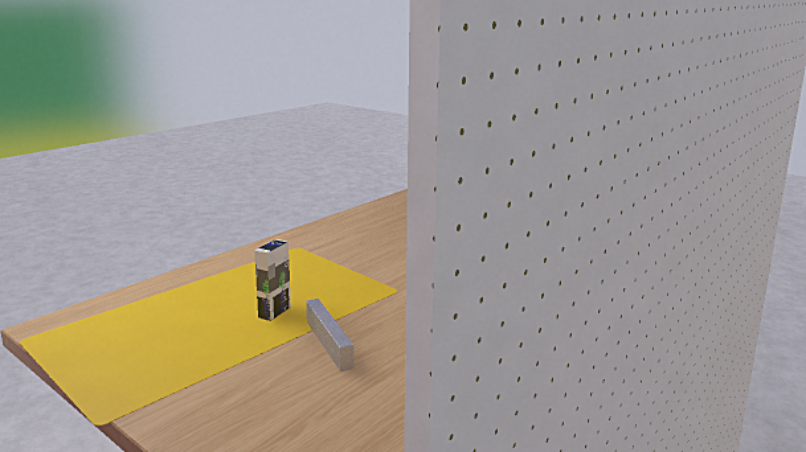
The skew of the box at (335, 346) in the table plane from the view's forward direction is 26 deg.
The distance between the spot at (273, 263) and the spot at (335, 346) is 17.8 centimeters.
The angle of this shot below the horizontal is 20 deg.
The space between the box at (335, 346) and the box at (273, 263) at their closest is 5.0 centimeters.
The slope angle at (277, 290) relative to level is 90 deg.
